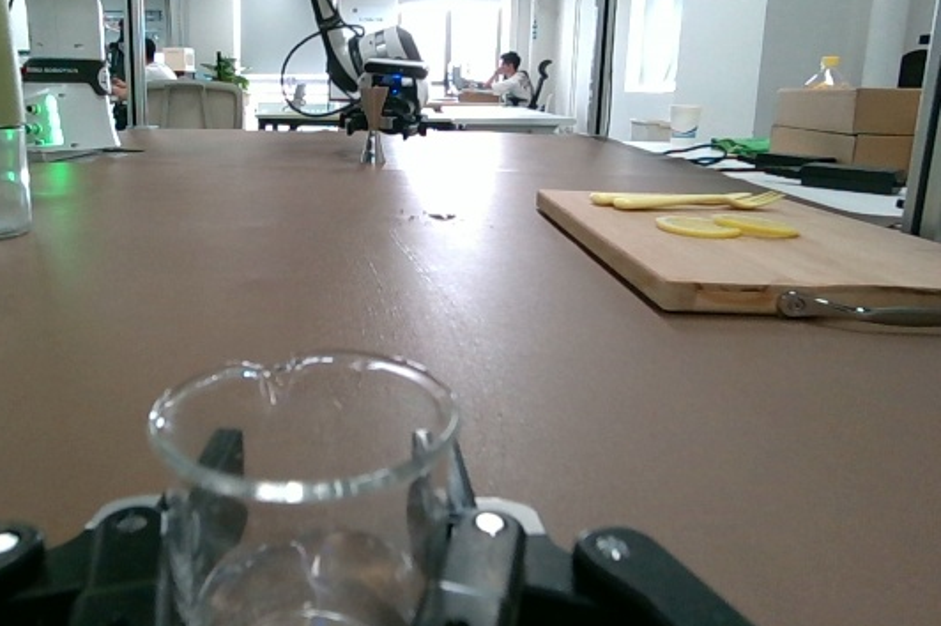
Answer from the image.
Q: how much do we translate the arm in the plane normal to the approach direction to target the wooden cutting board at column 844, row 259
A: 30.1 centimetres to the right / 0.4 centimetres up
Q: how far do I still have to push forward to be even with the wooden cutting board
A: 25.5 centimetres
